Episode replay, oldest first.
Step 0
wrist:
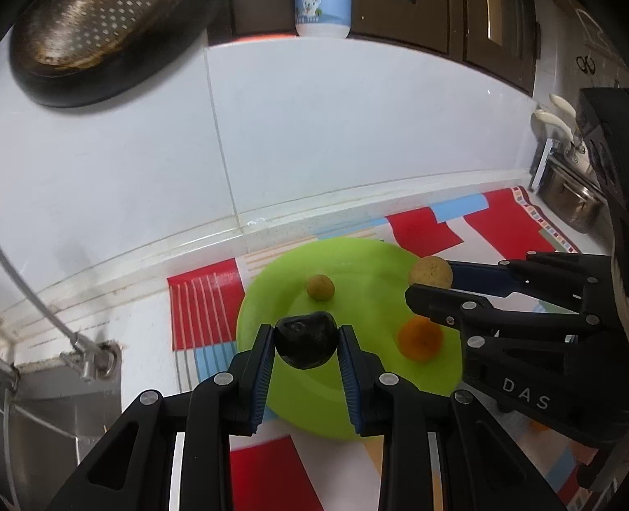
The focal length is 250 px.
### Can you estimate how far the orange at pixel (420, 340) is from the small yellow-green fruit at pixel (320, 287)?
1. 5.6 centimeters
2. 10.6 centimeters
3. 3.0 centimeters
2

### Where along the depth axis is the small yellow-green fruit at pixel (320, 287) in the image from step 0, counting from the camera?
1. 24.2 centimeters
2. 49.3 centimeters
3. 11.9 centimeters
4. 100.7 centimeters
1

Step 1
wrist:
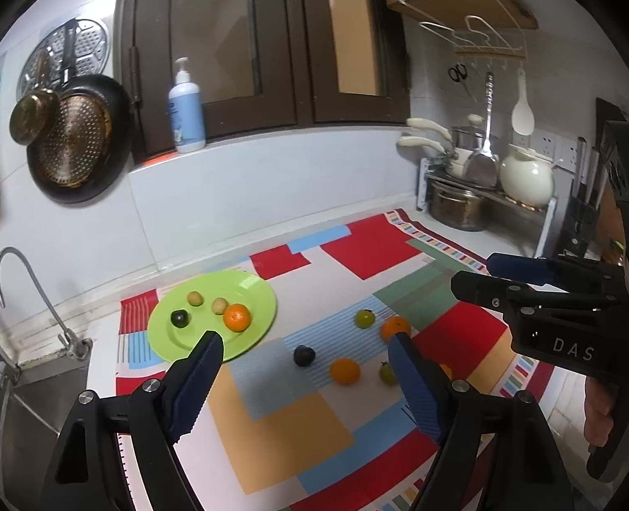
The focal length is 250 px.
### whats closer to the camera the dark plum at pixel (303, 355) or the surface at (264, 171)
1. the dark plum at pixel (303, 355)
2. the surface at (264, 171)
1

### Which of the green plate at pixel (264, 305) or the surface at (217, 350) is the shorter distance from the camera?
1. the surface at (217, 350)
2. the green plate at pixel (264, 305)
1

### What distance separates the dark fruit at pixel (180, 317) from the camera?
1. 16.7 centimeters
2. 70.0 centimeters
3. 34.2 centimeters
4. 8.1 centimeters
3

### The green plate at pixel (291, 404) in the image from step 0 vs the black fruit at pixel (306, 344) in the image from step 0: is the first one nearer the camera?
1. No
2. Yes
1

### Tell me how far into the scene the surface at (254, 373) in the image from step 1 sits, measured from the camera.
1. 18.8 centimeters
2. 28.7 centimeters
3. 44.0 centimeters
2

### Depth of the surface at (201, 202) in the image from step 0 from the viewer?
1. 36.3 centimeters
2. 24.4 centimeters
2

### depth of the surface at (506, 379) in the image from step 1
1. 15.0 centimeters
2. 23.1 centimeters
2

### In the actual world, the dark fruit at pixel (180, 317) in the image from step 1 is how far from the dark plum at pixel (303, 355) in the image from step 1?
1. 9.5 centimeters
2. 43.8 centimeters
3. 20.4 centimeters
3

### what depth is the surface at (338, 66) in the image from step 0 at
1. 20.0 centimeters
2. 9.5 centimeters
1

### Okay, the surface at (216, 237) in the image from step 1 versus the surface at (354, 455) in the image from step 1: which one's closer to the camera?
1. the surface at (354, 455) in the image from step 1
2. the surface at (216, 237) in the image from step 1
1

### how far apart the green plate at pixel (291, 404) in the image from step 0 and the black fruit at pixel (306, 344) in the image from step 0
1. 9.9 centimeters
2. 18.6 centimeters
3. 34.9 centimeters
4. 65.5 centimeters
1

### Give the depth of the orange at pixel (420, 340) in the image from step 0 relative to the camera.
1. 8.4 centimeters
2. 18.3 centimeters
2

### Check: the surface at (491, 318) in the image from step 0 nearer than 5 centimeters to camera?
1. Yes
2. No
2

